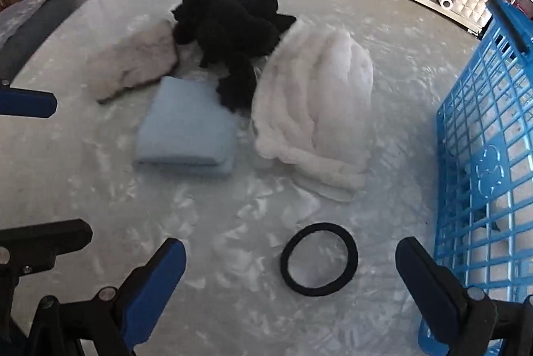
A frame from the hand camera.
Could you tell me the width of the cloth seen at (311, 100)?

Somewhere near 3.3 inches.

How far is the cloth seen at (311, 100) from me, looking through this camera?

The camera is 6.5 inches from the cloth seen at (311, 100).

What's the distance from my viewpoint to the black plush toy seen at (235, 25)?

Looks like 6.5 inches.

